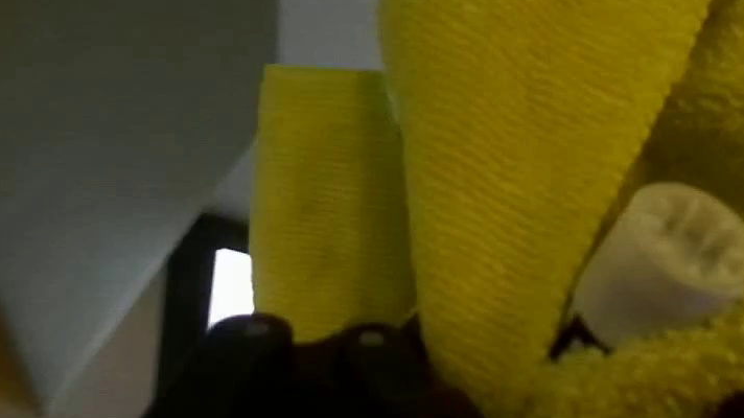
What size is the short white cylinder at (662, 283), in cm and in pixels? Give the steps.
Physical size: about 2.7 cm
Edges: (622, 343), (719, 200)
Apparent size = sqrt((719 - 622)^2 + (343 - 200)^2) = 173 px
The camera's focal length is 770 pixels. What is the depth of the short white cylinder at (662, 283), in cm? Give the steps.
Distance = focal length * physical size / apparent size = 770 * 2.7 / 173 = 12.0 cm
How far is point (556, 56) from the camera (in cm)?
12.6
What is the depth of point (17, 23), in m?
0.230
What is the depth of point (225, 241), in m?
0.629
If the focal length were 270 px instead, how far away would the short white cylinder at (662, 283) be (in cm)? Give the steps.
Distance = focal length * physical size / apparent size = 270 * 2.7 / 173 = 4.2 cm
